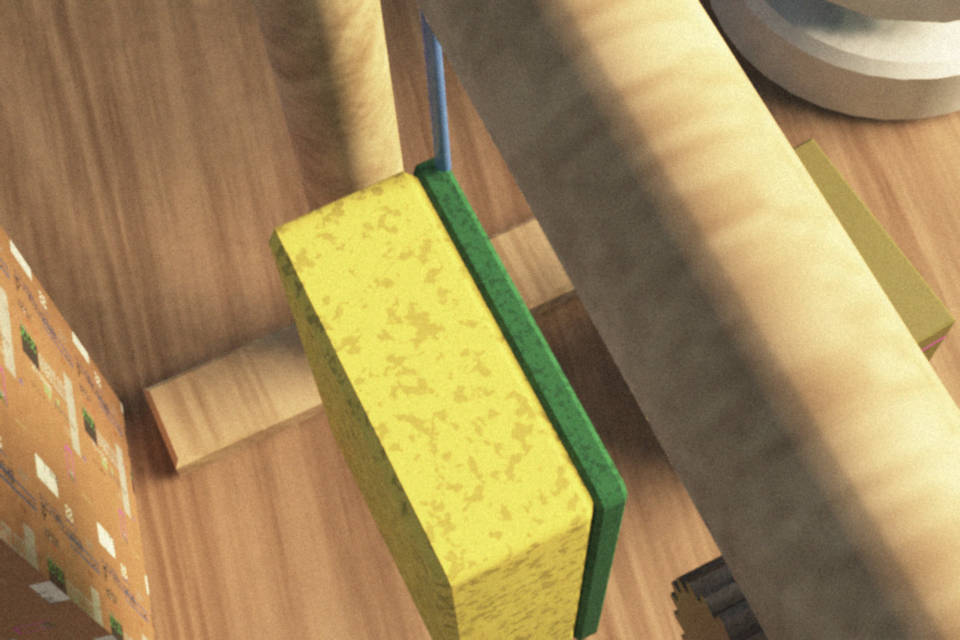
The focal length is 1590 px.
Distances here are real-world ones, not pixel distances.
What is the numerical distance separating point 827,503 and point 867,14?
16.03 inches

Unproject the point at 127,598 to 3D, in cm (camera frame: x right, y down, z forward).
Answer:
(-10.3, 8.2, 46.7)

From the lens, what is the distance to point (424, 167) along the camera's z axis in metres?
0.29

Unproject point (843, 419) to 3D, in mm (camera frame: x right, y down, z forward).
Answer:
(33, 9, 146)

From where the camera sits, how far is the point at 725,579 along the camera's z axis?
0.793ft

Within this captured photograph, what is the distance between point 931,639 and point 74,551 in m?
0.31

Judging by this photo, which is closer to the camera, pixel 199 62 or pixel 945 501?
pixel 945 501

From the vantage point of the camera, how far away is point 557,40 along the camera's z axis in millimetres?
163

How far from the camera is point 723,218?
0.504 feet

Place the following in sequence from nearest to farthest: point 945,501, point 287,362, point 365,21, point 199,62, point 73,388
point 945,501
point 365,21
point 73,388
point 287,362
point 199,62

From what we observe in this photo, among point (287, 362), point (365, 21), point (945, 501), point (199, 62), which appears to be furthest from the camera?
point (199, 62)

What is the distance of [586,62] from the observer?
0.16m

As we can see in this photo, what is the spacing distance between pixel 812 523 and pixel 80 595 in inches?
11.71

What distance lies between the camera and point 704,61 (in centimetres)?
16.3

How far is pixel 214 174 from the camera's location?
22.13 inches

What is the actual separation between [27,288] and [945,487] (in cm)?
32.1

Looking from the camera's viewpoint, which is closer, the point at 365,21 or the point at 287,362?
the point at 365,21

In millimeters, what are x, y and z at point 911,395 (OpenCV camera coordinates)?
(40, 7, 148)

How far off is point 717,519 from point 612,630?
352 mm

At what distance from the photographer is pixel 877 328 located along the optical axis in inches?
5.96

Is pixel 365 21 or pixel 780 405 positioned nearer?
pixel 780 405

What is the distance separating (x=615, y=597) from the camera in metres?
0.50

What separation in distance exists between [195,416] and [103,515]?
0.06 m
